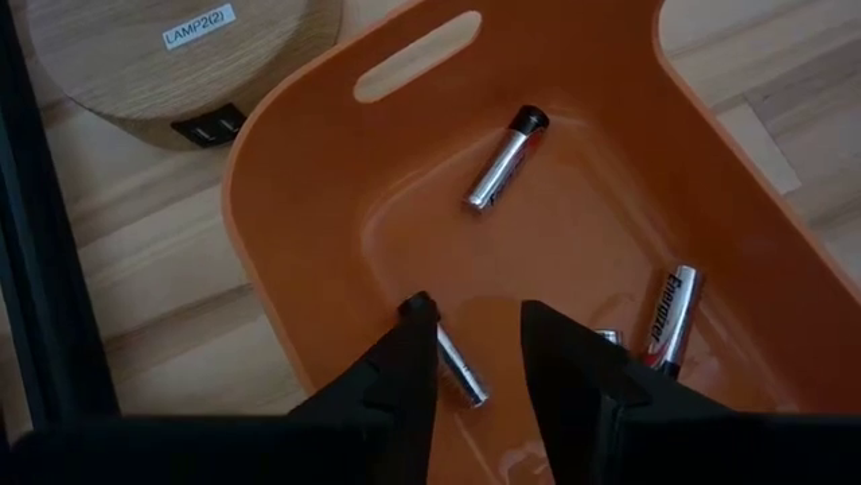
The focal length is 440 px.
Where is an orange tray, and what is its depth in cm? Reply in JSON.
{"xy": [638, 196], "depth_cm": 17.9}
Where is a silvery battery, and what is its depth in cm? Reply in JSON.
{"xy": [525, 132], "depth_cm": 17.8}
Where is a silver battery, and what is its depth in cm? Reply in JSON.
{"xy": [682, 284], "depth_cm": 16.0}
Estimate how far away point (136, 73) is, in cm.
18.3
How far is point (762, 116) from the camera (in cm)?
18.3
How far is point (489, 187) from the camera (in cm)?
17.6
